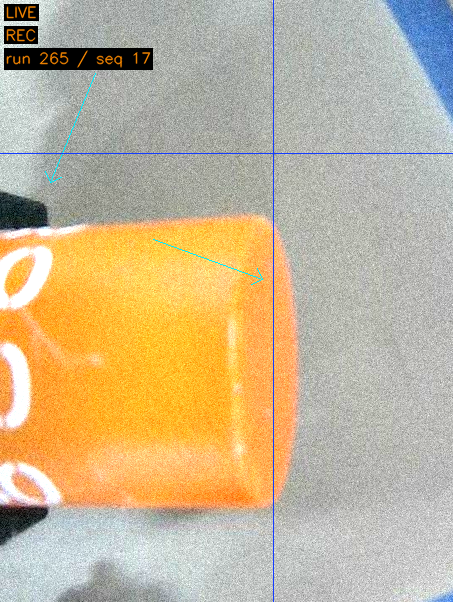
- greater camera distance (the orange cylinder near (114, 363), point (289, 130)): Point (289, 130)
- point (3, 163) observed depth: 0.183 m
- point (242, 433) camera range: 0.109 m
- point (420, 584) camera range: 0.173 m
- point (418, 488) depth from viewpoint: 0.170 m
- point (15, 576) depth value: 0.198 m
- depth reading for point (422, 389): 0.166 m
